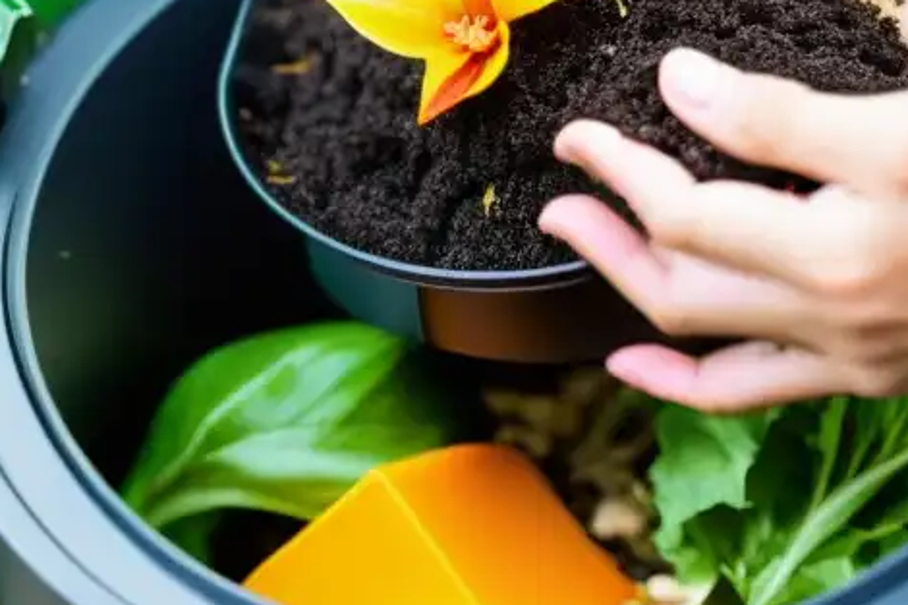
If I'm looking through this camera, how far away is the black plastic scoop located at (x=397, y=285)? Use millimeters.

890 millimetres

